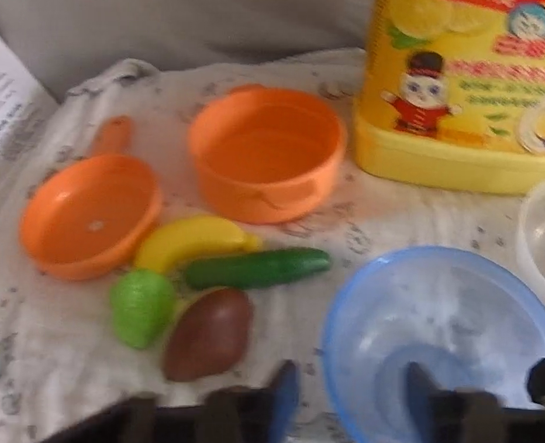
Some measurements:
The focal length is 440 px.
point (396, 183) or the blue bowl at (438, 353) farther away - Point (396, 183)
further back: point (271, 343) or point (283, 94) - Point (283, 94)
point (513, 435) camera depth - 3.0 inches
depth to point (32, 202) - 9.9 inches
point (335, 194) or point (13, 79) in front - Point (335, 194)
Euclidean distance point (283, 94) to the blue bowl at (438, 353) - 7.4 inches
spatial distance point (271, 343) to point (335, 194) - 4.1 inches
